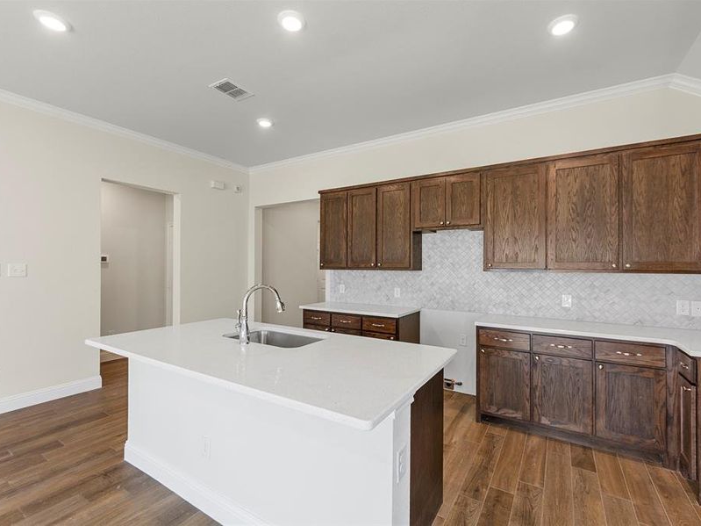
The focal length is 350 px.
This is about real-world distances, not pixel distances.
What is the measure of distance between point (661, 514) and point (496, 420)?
1198 millimetres

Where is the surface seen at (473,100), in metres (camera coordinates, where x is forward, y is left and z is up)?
(3.16, -1.14, 1.50)

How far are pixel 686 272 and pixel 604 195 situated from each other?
758 mm

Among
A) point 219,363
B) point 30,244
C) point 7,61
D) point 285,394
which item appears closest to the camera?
point 285,394

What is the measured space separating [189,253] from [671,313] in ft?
17.0

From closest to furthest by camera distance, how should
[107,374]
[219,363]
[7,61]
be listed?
[219,363]
[7,61]
[107,374]

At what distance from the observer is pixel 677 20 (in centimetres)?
208

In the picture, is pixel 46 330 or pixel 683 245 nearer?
pixel 683 245

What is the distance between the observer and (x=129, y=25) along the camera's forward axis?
227cm

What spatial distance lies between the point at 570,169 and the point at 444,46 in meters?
1.42

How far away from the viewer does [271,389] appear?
1.36 meters

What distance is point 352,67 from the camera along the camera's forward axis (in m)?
2.68

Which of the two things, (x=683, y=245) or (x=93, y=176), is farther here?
(x=93, y=176)

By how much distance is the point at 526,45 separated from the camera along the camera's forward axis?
7.74ft

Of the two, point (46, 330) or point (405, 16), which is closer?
point (405, 16)

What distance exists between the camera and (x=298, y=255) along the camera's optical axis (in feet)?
22.0

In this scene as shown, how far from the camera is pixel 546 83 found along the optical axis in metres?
2.83

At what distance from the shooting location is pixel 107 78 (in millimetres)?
2938

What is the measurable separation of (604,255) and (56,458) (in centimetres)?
429

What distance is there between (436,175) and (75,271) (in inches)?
153

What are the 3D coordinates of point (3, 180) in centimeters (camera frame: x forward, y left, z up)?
(325, 315, 75)

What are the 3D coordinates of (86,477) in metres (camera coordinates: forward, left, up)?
(2.28, 1.69, -1.37)

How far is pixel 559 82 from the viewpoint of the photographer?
280cm
